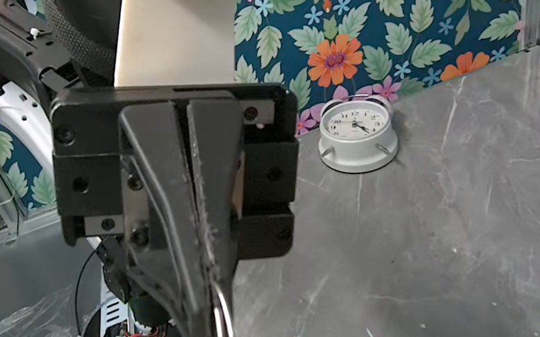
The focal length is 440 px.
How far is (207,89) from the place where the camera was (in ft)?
0.604

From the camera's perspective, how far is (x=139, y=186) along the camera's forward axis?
6.18 inches

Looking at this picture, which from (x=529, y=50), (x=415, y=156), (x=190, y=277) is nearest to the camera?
(x=190, y=277)

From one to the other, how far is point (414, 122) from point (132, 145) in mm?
674

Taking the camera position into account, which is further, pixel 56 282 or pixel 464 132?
pixel 464 132

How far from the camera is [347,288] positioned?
0.544 meters

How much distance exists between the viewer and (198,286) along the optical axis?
11.1 cm

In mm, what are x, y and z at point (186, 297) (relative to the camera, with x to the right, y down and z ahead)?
(-22, 30, 111)

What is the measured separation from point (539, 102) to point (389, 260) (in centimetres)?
36.7

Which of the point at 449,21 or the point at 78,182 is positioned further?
the point at 449,21

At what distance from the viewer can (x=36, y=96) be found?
0.318 m

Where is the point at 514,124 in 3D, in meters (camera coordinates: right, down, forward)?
(0.344, -0.064, 0.708)

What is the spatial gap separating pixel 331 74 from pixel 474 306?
455 millimetres

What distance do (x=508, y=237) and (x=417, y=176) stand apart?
0.134 meters

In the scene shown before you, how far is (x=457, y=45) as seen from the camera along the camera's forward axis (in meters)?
0.892

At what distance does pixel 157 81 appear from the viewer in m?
0.181

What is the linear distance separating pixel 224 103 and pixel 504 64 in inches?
31.54

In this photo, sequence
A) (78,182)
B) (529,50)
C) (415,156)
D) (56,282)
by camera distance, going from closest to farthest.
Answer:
(78,182) < (56,282) < (415,156) < (529,50)

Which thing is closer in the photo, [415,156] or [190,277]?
[190,277]

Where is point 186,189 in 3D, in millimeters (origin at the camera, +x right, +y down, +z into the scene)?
(-25, 6, 131)

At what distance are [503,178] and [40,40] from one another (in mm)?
578

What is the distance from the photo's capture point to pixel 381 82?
88.2 centimetres

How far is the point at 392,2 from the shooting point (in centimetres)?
80.6
